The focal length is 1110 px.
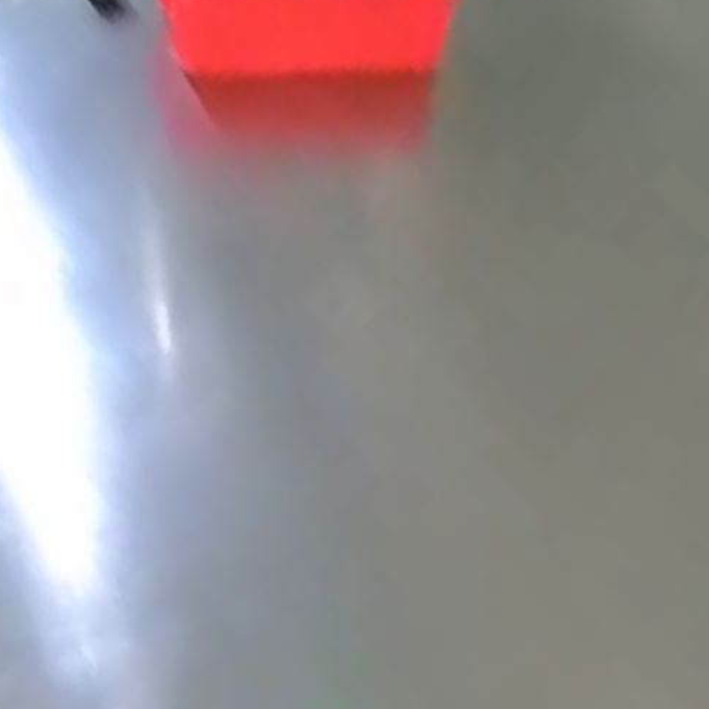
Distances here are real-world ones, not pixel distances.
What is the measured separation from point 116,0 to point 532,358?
1.385 feet

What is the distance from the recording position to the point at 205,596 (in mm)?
1104

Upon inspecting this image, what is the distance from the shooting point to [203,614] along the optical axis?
3.559ft

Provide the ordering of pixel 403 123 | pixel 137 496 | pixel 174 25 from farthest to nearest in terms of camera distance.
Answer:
pixel 137 496
pixel 403 123
pixel 174 25

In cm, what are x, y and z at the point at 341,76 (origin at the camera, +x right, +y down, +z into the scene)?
(-1.0, -20.7, 83.6)

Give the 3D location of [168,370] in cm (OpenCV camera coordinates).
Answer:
(-17.7, 1.5, 104.9)

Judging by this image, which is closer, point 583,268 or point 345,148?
point 583,268

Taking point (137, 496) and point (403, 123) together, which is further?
point (137, 496)

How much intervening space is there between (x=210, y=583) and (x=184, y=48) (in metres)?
0.554

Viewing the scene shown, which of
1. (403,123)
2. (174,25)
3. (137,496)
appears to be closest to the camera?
(174,25)

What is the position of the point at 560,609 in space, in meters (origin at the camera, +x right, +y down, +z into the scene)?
(0.149, 0.185, 0.814)

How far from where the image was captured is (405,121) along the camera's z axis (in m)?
0.865

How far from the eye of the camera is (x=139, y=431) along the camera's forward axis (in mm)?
1081

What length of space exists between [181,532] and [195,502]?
1.57 inches

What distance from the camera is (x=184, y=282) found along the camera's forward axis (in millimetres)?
1018

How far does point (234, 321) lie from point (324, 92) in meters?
0.258

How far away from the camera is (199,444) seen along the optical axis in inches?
42.20

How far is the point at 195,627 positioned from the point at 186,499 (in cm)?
12.7

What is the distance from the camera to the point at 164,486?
3.597 ft

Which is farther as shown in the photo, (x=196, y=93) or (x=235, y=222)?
(x=235, y=222)

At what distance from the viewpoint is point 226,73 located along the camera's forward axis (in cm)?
81.4

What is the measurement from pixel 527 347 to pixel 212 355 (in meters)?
0.334

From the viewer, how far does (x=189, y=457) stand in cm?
107.8
